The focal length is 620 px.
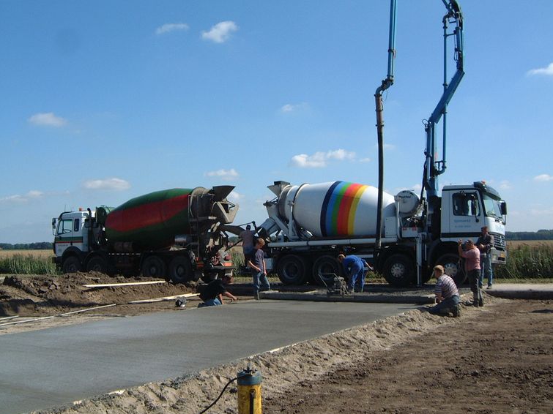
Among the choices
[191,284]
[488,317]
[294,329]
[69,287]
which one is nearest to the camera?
[294,329]

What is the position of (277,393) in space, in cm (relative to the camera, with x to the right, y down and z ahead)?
(2, 218, 723)

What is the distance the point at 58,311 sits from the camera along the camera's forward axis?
15.8 metres

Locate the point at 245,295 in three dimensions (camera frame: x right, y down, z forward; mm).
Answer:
(-1032, 2893, 20269)

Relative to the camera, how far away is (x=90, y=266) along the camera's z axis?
25.4 metres

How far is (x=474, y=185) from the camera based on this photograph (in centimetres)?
1893

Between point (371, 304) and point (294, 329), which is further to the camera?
point (371, 304)

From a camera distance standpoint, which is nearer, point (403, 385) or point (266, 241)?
point (403, 385)

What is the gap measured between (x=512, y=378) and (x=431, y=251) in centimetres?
1188

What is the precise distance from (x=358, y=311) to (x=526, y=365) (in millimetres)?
4961

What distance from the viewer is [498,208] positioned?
19782 millimetres

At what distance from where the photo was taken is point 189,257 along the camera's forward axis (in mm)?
22660

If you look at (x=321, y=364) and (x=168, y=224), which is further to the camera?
(x=168, y=224)

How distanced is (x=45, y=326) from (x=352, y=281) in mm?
7917

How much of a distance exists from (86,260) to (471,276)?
16.6m

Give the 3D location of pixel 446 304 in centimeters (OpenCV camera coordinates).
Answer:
(355, 204, 1288)

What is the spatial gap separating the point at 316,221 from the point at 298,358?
1328 cm

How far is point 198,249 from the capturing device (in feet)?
74.0

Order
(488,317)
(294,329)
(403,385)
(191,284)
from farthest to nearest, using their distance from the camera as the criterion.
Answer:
(191,284) > (488,317) > (294,329) > (403,385)

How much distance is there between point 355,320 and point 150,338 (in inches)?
151

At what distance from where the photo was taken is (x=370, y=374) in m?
8.01

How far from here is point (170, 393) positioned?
656 cm

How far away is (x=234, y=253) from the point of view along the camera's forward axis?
3395 centimetres
